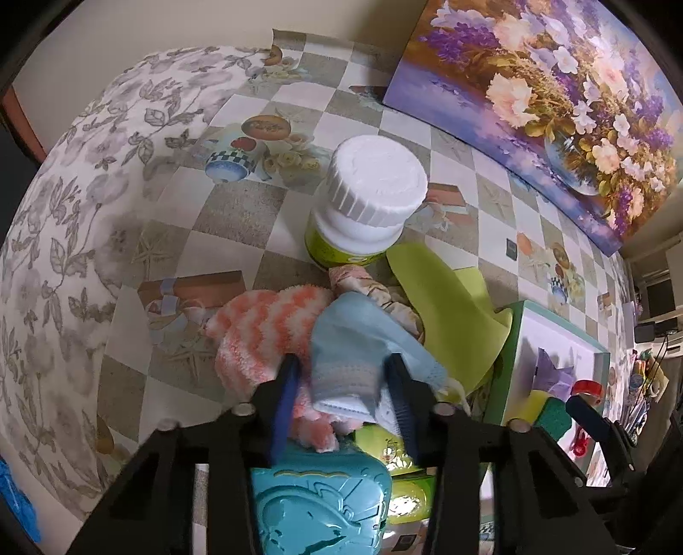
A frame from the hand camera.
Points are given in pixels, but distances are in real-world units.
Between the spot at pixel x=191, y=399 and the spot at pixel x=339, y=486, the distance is 5.0 inches.
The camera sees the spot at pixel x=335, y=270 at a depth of 6.5 inches.
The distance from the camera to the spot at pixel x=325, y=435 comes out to 4.5 inches.
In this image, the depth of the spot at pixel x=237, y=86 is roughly 9.2 inches.
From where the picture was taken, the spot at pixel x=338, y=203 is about 4.7 inches away.
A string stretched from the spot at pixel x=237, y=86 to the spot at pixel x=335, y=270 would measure 11.2 inches.
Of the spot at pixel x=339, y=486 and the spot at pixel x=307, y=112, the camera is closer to the spot at pixel x=339, y=486.
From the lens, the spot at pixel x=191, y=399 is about 6.3 inches away.
